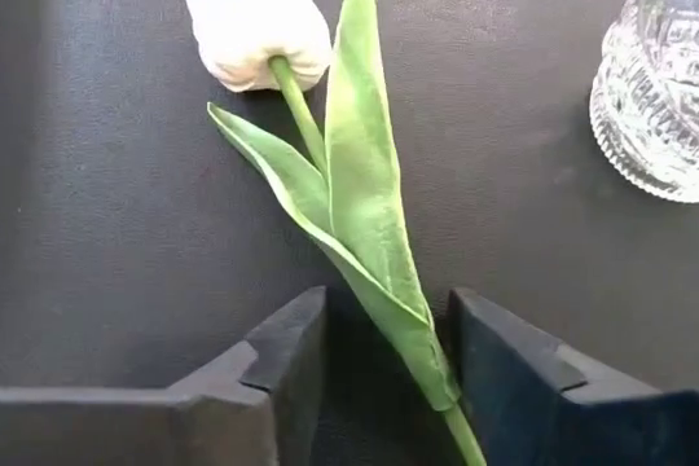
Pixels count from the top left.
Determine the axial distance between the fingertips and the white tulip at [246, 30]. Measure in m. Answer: 0.007 m
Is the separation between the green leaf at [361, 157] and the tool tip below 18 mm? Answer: No
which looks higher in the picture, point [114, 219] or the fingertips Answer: Point [114, 219]
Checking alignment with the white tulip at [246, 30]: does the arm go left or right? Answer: Left
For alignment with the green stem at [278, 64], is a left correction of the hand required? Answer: Yes
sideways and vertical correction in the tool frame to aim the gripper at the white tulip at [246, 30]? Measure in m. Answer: 0.034 m to the left, then 0.067 m up
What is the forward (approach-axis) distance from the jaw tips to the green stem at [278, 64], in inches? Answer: 0.4 in
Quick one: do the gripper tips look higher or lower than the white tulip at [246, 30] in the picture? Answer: Lower
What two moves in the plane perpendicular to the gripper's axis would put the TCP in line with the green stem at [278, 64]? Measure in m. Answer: 0.028 m to the left, then 0.060 m up
